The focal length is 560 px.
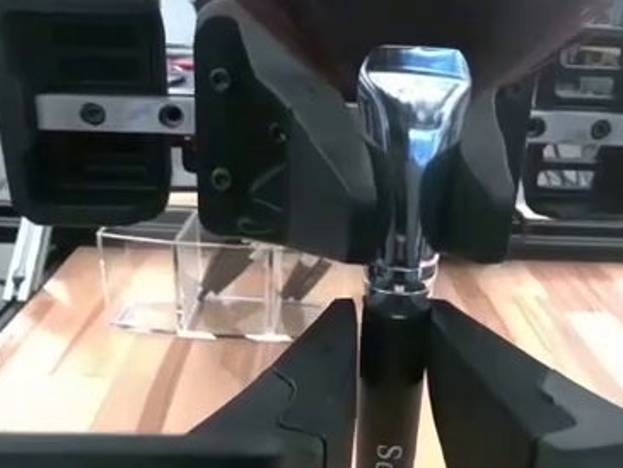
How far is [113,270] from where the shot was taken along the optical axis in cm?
41.3

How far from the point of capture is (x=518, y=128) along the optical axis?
0.489ft

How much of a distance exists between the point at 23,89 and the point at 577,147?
5.97 inches

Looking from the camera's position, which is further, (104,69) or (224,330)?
(224,330)

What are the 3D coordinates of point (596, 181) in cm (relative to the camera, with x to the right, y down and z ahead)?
(8.2, -1.5, 15.5)

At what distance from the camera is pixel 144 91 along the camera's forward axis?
141 millimetres

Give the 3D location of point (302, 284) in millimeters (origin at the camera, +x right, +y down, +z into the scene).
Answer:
(-6, 37, 417)

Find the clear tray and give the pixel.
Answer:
(198, 282)

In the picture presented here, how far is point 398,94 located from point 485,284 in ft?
1.487

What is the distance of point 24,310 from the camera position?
44.4cm

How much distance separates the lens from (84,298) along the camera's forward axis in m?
0.464

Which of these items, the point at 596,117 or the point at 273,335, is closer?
the point at 596,117

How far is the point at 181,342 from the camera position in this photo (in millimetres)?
410

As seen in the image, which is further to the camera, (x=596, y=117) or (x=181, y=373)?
(x=181, y=373)

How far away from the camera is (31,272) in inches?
18.35

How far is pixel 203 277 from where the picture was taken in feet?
1.322

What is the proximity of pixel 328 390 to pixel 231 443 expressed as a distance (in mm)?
35
